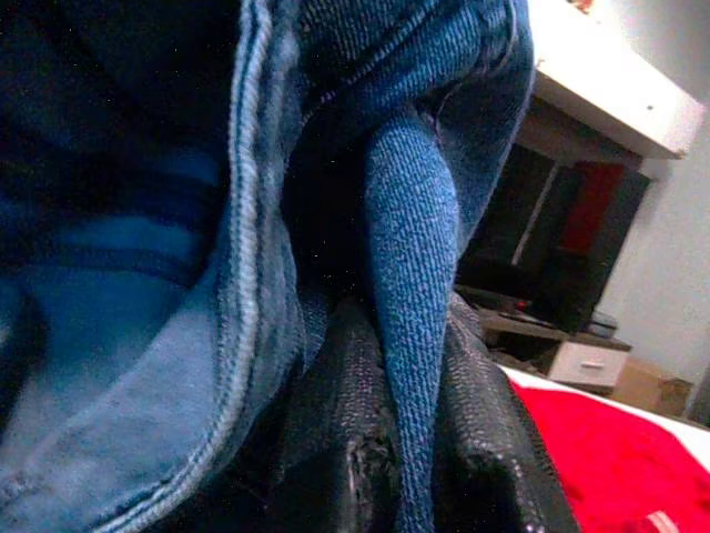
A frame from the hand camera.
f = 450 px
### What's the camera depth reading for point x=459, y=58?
0.079m

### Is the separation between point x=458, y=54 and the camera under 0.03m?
no

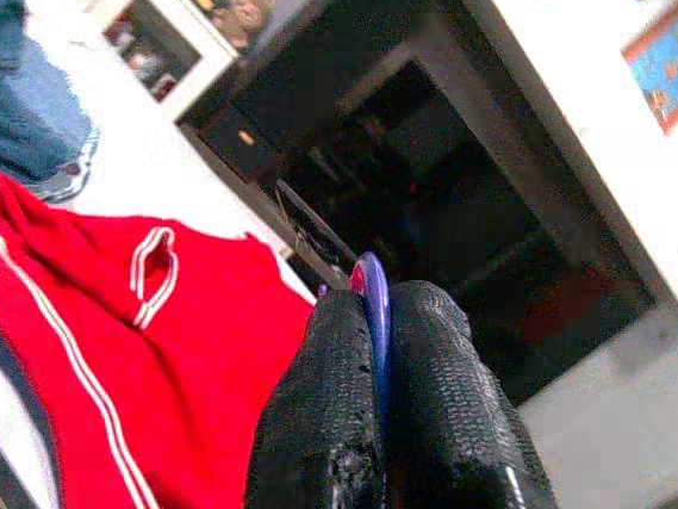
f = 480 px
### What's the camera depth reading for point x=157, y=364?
0.341m

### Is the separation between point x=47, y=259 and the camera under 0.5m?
yes

